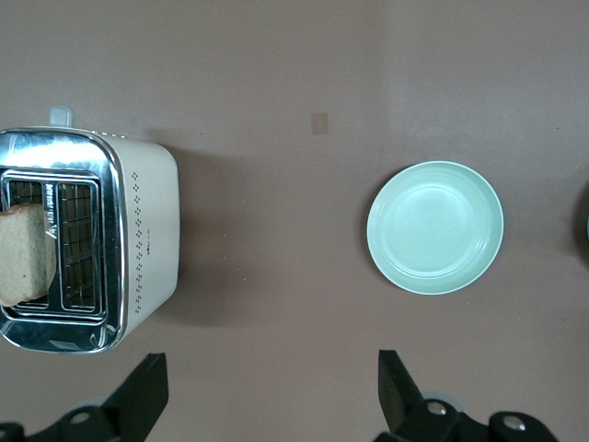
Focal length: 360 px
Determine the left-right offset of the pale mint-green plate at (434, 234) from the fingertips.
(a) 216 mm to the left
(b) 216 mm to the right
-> b
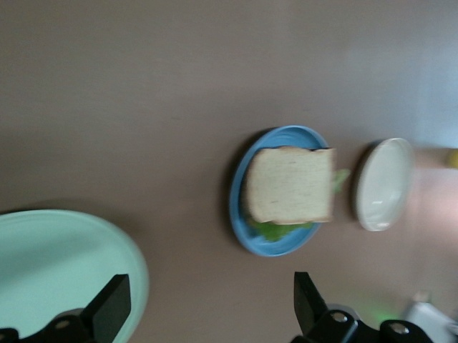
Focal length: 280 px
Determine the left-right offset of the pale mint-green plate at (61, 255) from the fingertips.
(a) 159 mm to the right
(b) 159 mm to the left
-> b
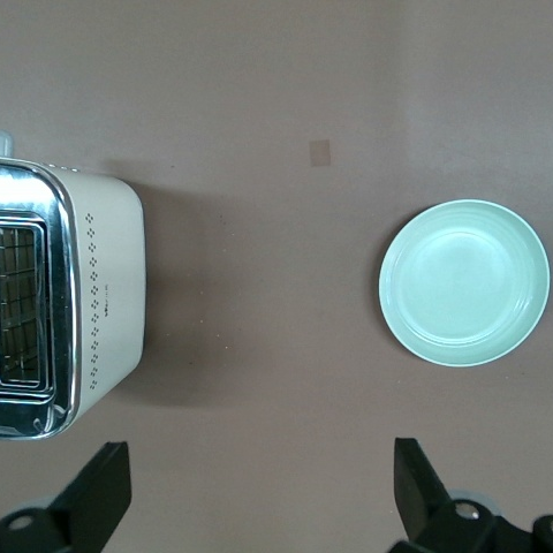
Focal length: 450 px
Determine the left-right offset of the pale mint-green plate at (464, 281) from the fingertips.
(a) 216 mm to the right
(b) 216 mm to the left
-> a
